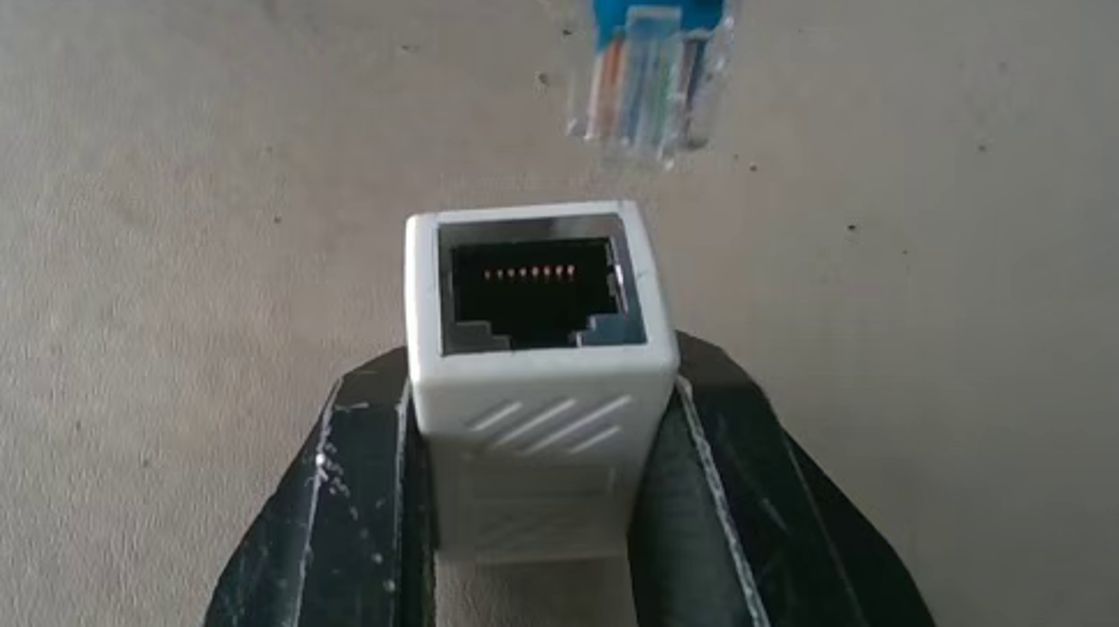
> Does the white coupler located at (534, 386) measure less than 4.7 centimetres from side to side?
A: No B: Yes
B
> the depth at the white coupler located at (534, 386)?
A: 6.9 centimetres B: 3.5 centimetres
A
